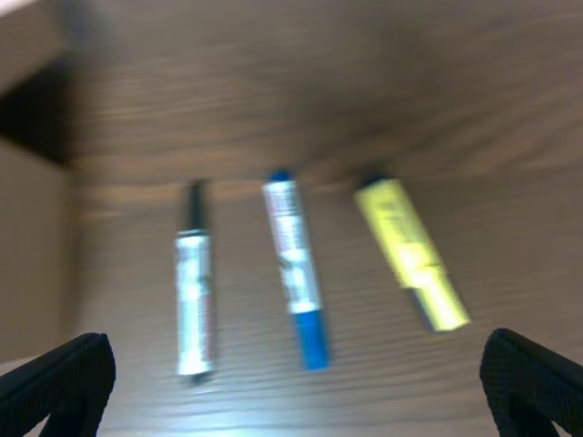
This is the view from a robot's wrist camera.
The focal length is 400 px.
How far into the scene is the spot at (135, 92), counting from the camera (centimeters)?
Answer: 31.9
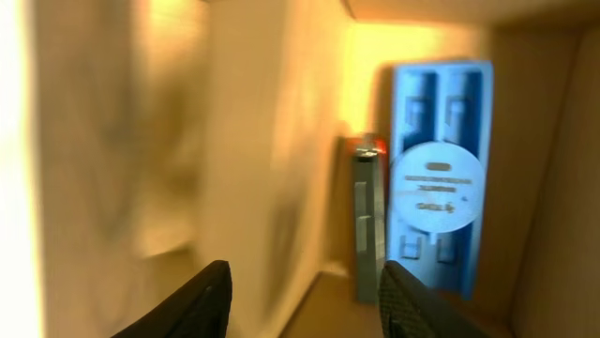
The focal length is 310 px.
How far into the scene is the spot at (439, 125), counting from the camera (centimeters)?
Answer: 17.6
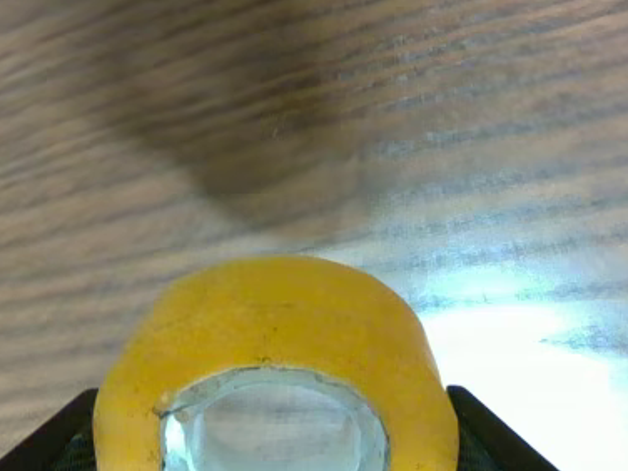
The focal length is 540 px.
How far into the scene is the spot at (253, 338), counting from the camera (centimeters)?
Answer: 7.5
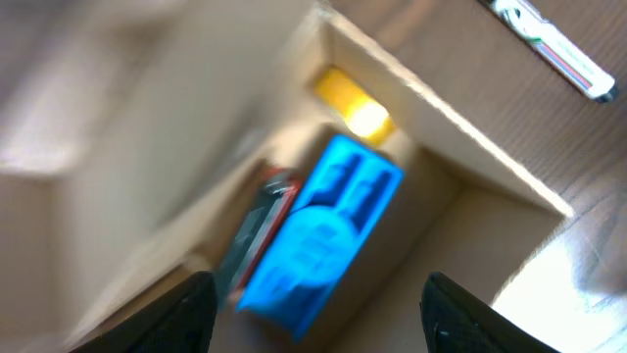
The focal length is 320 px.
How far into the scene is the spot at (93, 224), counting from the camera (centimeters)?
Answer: 17.4
